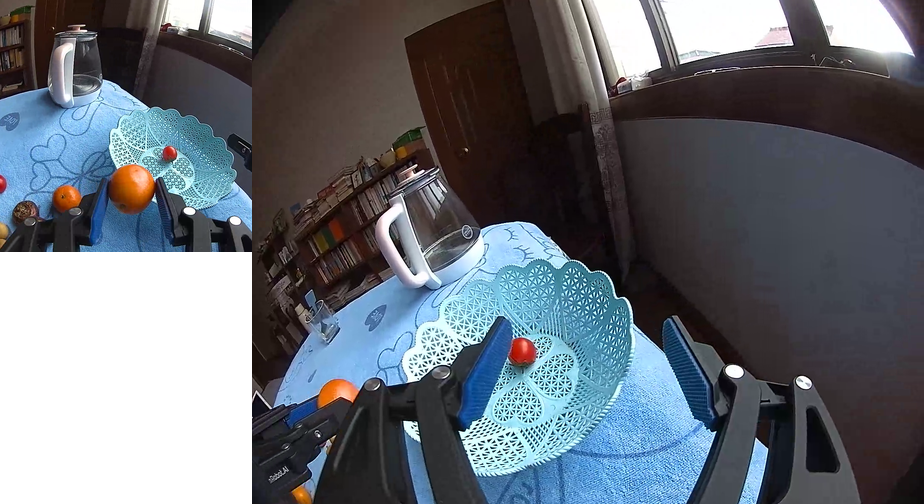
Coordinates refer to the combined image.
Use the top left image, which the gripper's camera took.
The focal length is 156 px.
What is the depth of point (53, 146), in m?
0.26
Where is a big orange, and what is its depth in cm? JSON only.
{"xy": [131, 189], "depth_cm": 10.4}
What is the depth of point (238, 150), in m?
0.15
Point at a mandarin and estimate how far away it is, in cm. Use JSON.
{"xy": [67, 197], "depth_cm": 17.0}
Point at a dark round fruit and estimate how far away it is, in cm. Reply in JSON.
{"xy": [25, 211], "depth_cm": 14.9}
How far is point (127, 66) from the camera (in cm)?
112.1
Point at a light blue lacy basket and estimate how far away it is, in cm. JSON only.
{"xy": [207, 152], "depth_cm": 27.8}
